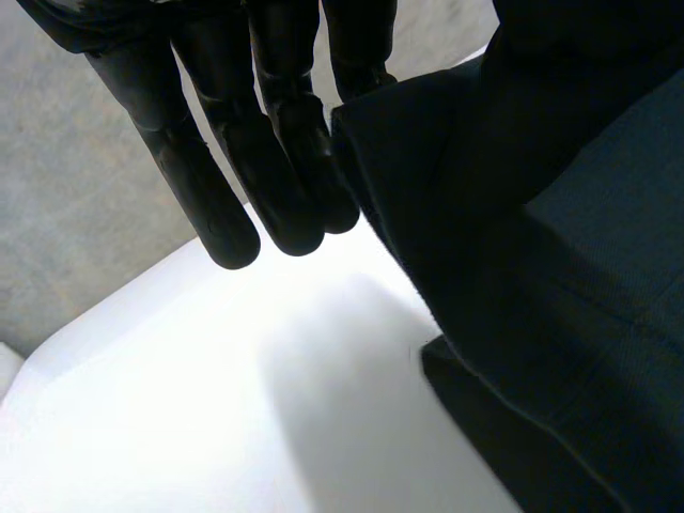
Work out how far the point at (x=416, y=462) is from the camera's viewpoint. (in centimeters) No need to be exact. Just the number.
18

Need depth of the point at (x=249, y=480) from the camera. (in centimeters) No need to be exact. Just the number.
21

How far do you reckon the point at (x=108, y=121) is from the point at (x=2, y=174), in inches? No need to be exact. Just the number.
5

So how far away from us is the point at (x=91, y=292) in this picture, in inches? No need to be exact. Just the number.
22

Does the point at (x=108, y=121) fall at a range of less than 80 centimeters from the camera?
Yes.

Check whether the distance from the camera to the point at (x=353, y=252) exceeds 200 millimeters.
Yes.

